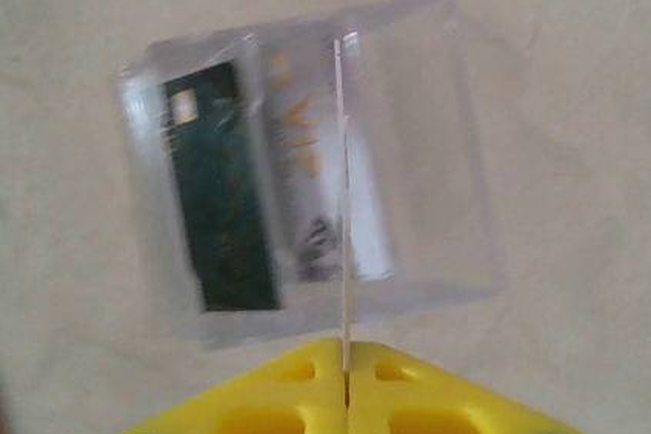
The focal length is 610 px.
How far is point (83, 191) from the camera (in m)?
0.234
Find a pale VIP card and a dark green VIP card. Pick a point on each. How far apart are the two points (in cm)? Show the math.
Pale VIP card: at (302, 108), depth: about 21.0 cm
Dark green VIP card: at (206, 123), depth: about 20.8 cm
Gap in the image plane: about 3.3 cm
Depth gap = 21.0 - 20.8 = 0.2 cm
Total distance = sqrt(gap in the image plane^2 + depth gap^2) = sqrt(3.3^2 + 0.2^2) = 3.3 cm
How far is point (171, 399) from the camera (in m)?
0.236
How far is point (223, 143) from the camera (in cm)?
20.7
